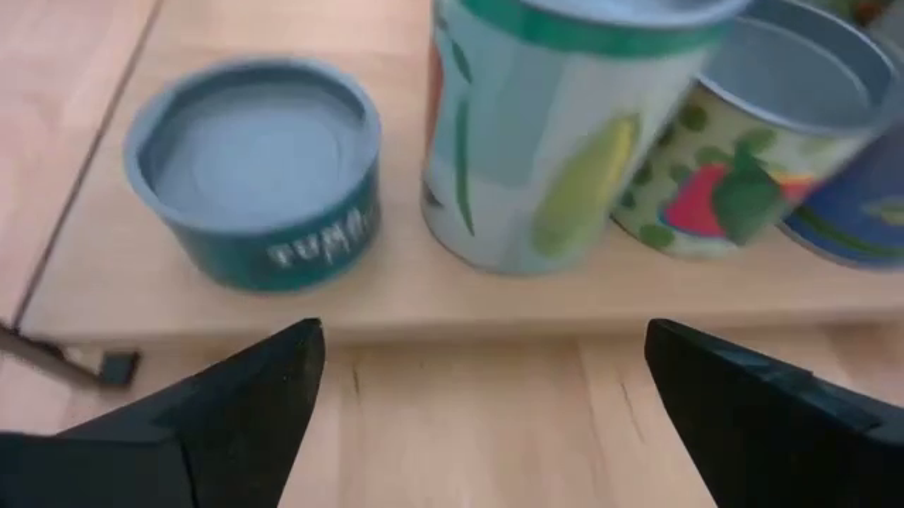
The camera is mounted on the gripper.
Prompt: Relative to the hand, does the can @ (562, 75) fall on the left or right?
Response: From what I can see, right.

Prompt: The can @ (562, 75) - up or down from the tool axis in the wrist image?
Response: Camera frame says up.

